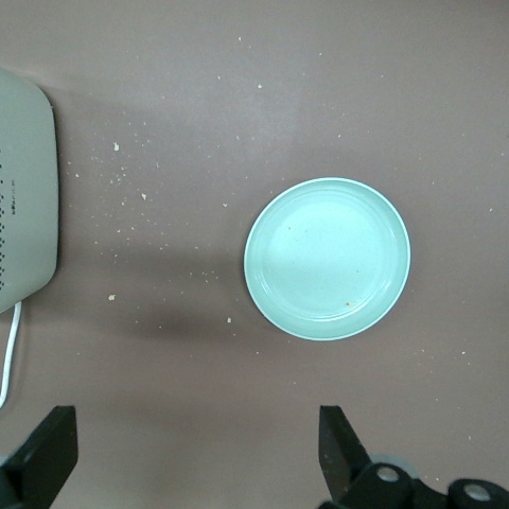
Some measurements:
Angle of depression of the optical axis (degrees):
78
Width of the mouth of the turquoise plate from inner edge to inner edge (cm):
19.0
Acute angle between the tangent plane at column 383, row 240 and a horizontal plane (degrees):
16
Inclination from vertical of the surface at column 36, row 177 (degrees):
0
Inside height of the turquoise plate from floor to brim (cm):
1.6
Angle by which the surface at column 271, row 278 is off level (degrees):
9
